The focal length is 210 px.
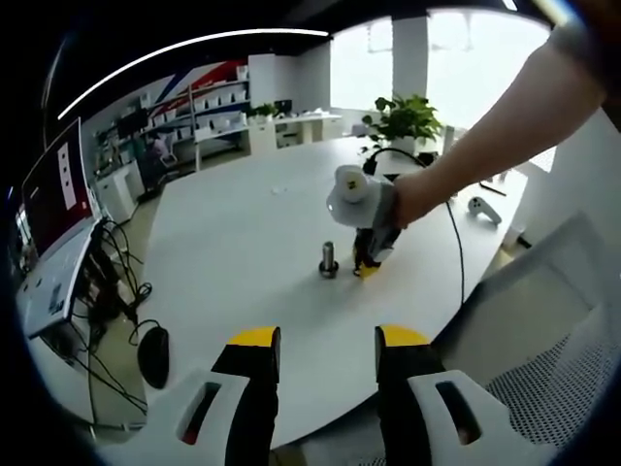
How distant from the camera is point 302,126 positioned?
3.48 metres

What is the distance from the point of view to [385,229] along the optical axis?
271 mm

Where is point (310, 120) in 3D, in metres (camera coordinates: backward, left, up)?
(-3.232, 0.224, 2.050)

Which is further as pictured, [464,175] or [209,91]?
[209,91]

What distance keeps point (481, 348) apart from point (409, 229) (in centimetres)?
32.9

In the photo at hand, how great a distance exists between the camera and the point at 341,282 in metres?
0.36

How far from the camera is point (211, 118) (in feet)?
13.23

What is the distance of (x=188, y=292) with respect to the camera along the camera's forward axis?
1.091ft

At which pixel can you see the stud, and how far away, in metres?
(328, 259), 0.348 metres

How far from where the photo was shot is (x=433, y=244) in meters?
0.43

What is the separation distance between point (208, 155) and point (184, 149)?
28.55 inches

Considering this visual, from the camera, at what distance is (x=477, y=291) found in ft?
1.03

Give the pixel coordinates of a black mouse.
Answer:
(153, 355)

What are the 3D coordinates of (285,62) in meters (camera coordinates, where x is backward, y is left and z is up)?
(-4.020, 1.029, 4.722)

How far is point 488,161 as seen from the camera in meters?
0.17

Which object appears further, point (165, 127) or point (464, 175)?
point (165, 127)

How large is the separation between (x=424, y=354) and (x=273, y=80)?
236.29 inches

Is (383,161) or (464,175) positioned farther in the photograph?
(383,161)

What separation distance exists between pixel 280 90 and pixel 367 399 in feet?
19.60
